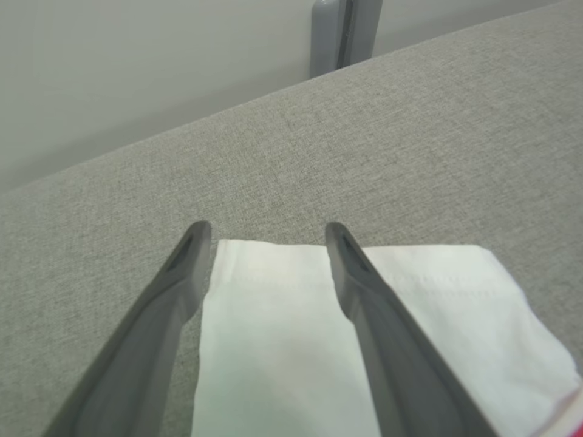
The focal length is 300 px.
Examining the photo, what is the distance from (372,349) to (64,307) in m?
0.128

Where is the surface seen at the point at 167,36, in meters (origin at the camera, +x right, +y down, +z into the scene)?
(-0.152, -0.225, 0.348)

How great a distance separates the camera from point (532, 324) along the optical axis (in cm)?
10.4

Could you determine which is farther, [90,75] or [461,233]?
[90,75]

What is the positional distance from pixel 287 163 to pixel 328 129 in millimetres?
29

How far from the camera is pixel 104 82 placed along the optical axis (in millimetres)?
374

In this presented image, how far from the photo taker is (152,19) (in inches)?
12.75

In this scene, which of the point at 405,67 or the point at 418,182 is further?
the point at 405,67

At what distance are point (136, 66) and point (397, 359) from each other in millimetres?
445

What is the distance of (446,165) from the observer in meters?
0.134

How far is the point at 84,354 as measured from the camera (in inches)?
4.43

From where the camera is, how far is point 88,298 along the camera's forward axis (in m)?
0.122

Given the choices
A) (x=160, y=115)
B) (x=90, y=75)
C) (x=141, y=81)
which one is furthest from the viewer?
(x=160, y=115)

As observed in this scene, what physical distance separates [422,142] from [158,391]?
5.52 inches

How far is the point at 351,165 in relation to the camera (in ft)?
0.456

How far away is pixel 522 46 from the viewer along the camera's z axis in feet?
0.569

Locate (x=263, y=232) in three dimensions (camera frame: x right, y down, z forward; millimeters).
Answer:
(-12, 6, 128)

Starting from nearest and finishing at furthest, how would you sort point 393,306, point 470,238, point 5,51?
1. point 393,306
2. point 470,238
3. point 5,51

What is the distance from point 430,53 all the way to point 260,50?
296mm

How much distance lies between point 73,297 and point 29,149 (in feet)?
1.507

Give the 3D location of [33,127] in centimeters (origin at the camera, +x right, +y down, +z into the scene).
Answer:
(-37.4, -13.3, 39.7)

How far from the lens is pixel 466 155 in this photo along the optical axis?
0.447 ft

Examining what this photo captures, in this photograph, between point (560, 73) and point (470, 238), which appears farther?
point (560, 73)
